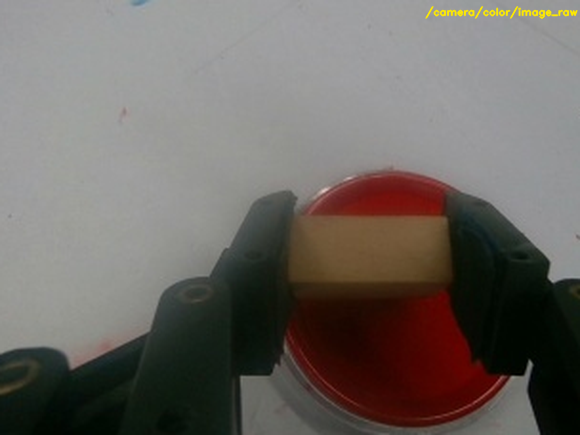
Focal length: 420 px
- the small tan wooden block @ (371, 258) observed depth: 86 millimetres
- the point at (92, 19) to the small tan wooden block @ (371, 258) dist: 162 millimetres
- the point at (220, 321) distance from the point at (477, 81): 158 millimetres
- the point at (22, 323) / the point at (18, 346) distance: 7 millimetres
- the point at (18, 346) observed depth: 128 millimetres
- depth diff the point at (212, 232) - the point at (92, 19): -36 millimetres
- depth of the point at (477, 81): 170 millimetres
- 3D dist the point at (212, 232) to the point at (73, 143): 61 millimetres
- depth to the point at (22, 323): 131 millimetres
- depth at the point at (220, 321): 65 millimetres
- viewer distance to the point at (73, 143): 155 millimetres
